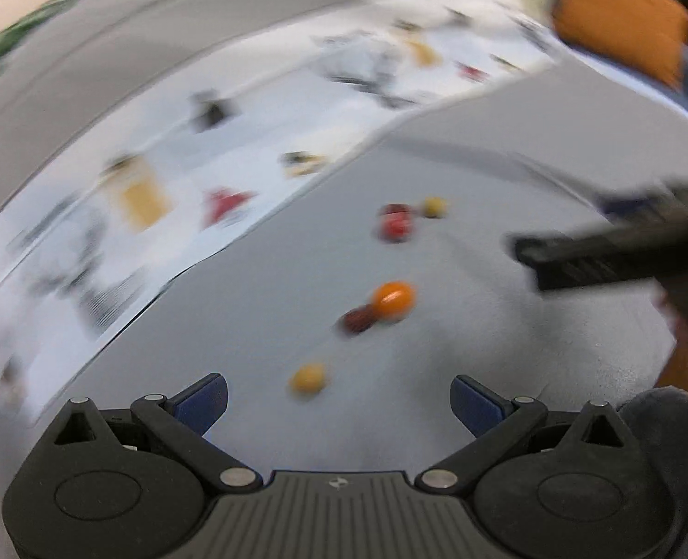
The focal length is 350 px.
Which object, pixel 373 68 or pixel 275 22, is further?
pixel 373 68

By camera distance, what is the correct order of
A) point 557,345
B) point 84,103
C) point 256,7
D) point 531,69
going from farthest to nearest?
point 531,69
point 256,7
point 84,103
point 557,345

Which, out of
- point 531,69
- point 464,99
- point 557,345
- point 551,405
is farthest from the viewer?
point 531,69

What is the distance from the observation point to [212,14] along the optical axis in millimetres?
405

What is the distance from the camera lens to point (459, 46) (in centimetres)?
63.9

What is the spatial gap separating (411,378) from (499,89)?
0.636m

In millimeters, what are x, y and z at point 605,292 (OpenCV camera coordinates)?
(269, 11, 278)

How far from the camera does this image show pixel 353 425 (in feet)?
0.867

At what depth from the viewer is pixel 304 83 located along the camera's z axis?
529mm

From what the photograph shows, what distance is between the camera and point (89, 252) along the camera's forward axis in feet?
1.389

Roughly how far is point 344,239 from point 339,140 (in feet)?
0.745

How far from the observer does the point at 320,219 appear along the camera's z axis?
1.426 ft

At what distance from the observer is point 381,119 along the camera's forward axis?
56.1cm

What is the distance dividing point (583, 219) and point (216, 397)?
1.393 feet

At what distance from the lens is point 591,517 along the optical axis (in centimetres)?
3.8

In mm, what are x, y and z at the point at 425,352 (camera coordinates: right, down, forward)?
(72, 64, 293)

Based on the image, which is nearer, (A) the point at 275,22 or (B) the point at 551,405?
(B) the point at 551,405

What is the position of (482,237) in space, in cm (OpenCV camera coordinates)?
(15.4, -4.8, 36.0)

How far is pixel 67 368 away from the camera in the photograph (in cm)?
36.7

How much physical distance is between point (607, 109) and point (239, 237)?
0.764m

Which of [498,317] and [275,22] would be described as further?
[275,22]

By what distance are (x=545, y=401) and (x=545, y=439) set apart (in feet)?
0.665

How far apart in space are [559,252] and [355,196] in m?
0.336
